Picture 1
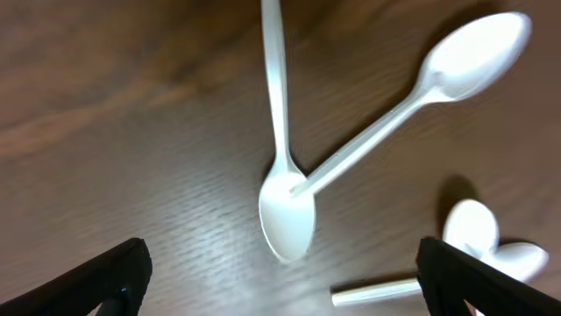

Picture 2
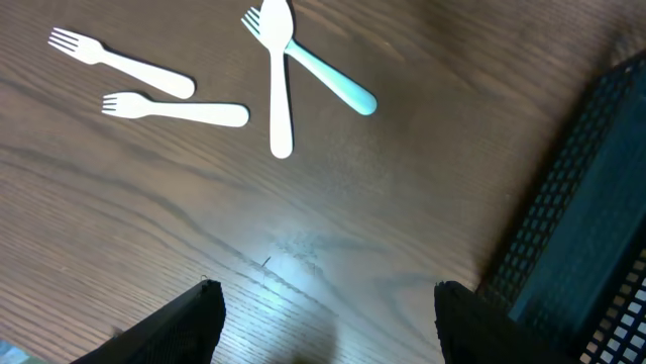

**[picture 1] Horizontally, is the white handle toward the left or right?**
right

